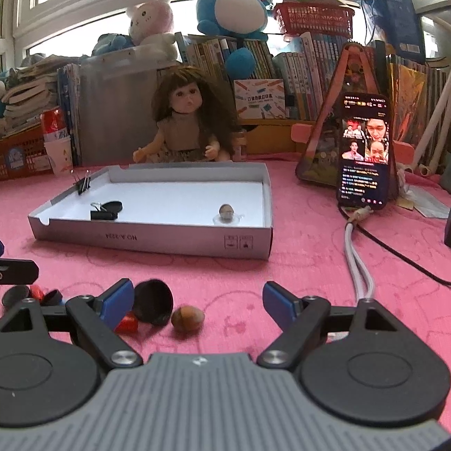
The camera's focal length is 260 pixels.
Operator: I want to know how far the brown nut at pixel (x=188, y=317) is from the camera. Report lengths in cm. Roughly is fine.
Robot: 17
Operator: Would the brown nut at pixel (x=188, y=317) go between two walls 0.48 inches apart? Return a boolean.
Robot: false
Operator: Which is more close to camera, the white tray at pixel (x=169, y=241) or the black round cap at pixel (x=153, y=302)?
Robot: black round cap
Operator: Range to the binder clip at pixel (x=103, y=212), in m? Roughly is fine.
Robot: 0.33
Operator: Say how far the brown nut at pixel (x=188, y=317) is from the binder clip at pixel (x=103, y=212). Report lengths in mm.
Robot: 213
